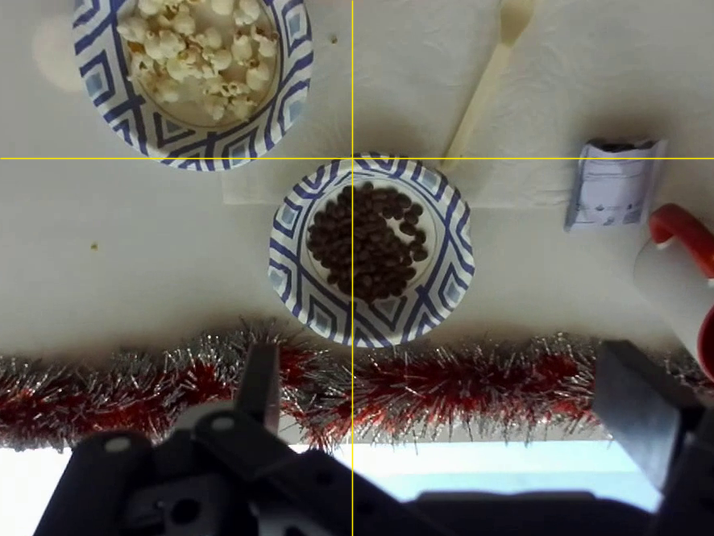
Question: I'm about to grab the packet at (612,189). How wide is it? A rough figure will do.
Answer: 6 centimetres

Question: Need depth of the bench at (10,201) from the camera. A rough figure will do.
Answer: 46 centimetres

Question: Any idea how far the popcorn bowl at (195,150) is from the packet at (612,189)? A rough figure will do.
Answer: 29 centimetres

